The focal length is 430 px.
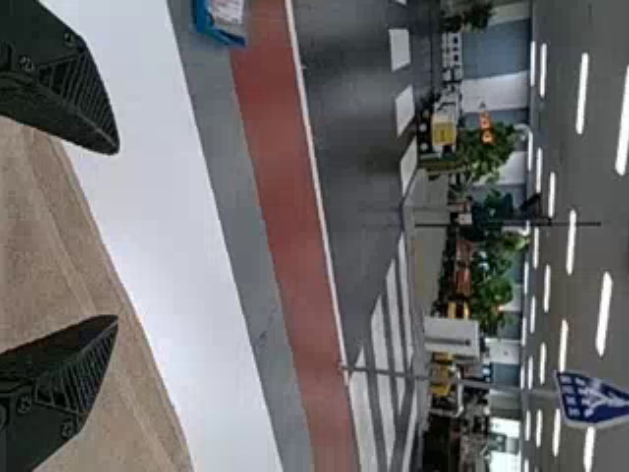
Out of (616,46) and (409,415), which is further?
(409,415)

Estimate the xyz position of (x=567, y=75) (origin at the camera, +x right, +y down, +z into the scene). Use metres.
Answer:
(4.753, -3.037, 8.446)

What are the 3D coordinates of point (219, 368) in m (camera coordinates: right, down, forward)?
(-0.101, 0.140, 0.443)

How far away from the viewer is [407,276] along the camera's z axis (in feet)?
22.562

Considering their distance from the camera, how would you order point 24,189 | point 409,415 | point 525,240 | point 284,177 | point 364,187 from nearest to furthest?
1. point 24,189
2. point 284,177
3. point 364,187
4. point 409,415
5. point 525,240

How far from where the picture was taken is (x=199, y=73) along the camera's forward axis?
5.728 feet

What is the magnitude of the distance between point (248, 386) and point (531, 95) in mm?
14531

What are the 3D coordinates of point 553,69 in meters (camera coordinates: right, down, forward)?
(5.201, -3.645, 9.749)

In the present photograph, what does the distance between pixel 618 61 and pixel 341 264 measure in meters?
4.689

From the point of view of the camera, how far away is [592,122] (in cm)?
678.1

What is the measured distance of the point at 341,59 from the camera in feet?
12.333

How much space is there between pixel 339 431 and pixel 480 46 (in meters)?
13.309

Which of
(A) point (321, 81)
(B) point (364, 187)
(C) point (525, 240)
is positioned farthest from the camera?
(C) point (525, 240)

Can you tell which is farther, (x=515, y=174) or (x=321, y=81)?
(x=515, y=174)

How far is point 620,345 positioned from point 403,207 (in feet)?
10.534

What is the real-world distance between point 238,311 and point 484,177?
892.3cm

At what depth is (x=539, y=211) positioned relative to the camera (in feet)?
19.949

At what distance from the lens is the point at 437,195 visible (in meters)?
9.414

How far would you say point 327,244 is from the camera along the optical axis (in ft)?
10.933

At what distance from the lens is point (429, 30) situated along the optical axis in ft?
34.403

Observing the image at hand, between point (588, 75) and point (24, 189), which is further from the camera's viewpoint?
point (588, 75)

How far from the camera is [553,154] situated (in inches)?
382.22

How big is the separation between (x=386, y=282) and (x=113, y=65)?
533.3 centimetres
